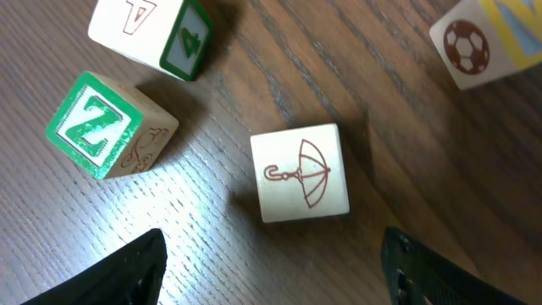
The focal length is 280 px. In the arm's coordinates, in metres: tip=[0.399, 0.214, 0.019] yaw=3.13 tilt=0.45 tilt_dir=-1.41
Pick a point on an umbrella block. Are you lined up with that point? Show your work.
Umbrella block: at (296, 153)
Where the gripper would land: (273, 230)
Gap right in the image ≈ 0.010 m
Gap up in the image ≈ 0.034 m
Image right, in the arm's axes = (cos(yaw), sin(yaw)) = (cos(3.13), sin(3.13)) = (-1.000, 0.012)
Image up, in the arm's axes = (-sin(yaw), cos(yaw)) = (-0.012, -1.000)
Move = gap right × image right + gap up × image up = 0.010 × (-1.000, 0.012) + 0.034 × (-0.012, -1.000) = (-0.010, -0.034) m
Goal = tip + move = (0.399, 0.214) + (-0.010, -0.034) = (0.389, 0.180) m
Length of the move = √((-0.010)² + (-0.034)²) = 0.035 m
Lined up (within 0.02 m)? 0.035 ≥ 0.02, so no
